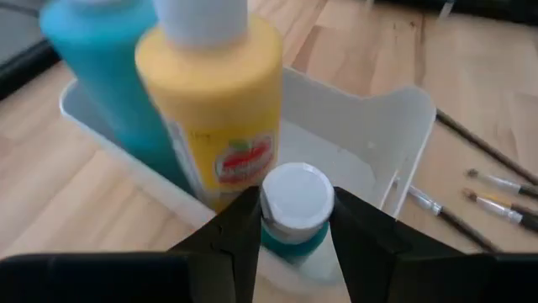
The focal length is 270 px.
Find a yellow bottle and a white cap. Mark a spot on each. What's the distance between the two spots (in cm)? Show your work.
Yellow bottle: at (210, 51), depth ≈ 8.1 cm
White cap: at (200, 22), depth ≈ 7.3 cm
Offset across the image ≈ 0.5 cm
Depth offset = 8.1 - 7.3 = 0.8 cm
Straight-line distance = sqrt(offset across the image^2 + depth offset^2) = sqrt(0.5^2 + 0.8^2) = 0.9 cm
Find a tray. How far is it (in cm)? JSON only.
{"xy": [357, 135], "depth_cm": 21.8}
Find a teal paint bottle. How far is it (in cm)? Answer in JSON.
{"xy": [94, 29], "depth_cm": 9.4}
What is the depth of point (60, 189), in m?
0.210
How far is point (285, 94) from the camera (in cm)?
23.2
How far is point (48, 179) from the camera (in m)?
0.216
